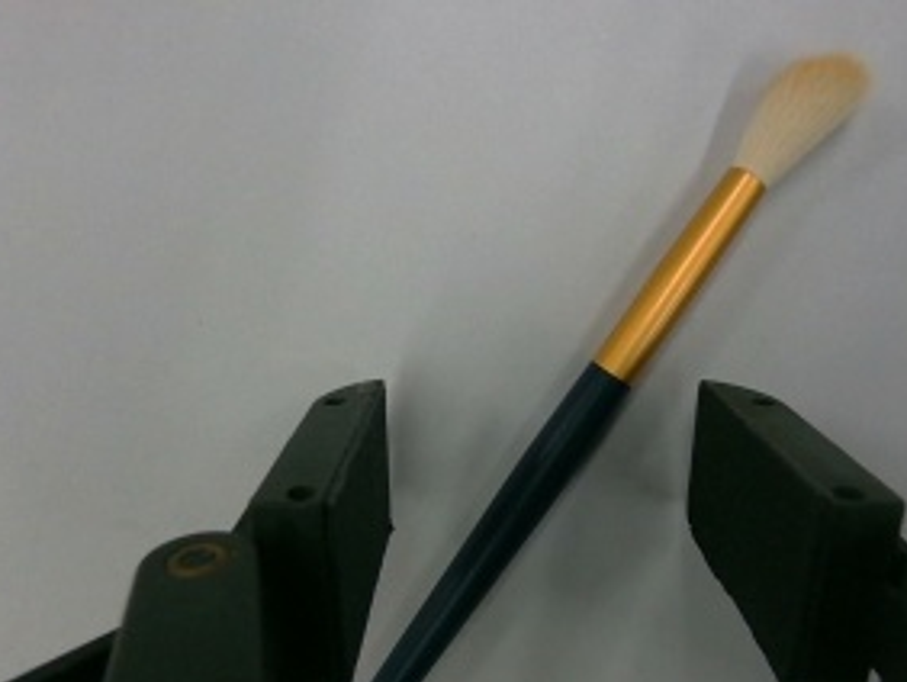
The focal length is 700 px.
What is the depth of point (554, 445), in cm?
11.4
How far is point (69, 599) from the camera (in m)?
0.125
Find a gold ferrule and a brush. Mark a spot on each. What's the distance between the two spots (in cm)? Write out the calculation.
Gold ferrule: pixel (664, 297), depth ≈ 11.0 cm
Brush: pixel (815, 94), depth ≈ 10.8 cm
Difference in the image plane ≈ 3.9 cm
Depth difference = 11.0 - 10.8 = 0.2 cm
Total distance = √(difference in the image plane² + depth difference²) = √(3.9² + 0.2²) = 3.9 cm
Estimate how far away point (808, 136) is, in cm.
10.9
